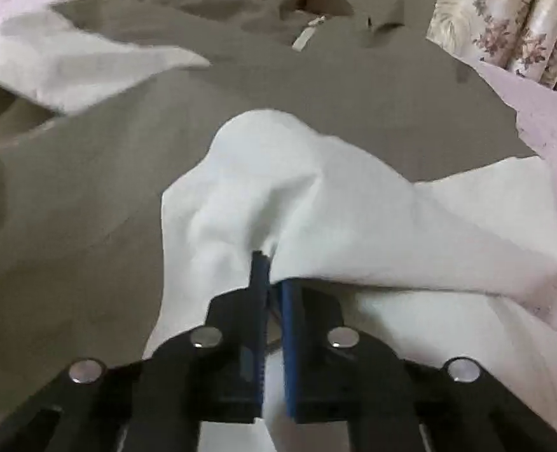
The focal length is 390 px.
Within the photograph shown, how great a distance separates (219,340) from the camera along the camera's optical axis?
0.081 metres

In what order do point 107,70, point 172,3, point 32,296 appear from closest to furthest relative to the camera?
point 32,296, point 107,70, point 172,3

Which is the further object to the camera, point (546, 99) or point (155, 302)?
point (546, 99)

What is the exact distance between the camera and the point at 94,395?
0.063 meters

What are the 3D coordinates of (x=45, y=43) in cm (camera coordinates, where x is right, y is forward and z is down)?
(-17.6, 23.1, -12.9)

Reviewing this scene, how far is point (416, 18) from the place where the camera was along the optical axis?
2.230 meters

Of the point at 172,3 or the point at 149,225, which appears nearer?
the point at 149,225

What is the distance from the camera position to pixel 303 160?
0.131 metres

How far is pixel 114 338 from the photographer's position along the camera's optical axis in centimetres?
12.7

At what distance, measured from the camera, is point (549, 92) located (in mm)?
453

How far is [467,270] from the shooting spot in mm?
133

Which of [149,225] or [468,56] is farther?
[468,56]

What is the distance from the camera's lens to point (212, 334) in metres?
0.082

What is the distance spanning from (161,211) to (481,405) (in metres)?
0.131

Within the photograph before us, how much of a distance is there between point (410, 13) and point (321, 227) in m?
2.657

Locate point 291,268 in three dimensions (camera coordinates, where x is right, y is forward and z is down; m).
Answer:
(0.004, 0.117, 0.013)

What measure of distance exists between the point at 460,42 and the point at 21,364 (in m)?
0.632

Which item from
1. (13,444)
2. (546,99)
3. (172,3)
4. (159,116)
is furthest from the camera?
(546,99)

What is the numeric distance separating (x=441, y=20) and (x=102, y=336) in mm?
633

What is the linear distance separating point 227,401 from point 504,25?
22.59 inches

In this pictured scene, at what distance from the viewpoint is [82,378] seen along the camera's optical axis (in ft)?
0.218

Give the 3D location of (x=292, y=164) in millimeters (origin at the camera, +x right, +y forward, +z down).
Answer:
(5, 132, -21)

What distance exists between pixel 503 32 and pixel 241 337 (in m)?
0.560
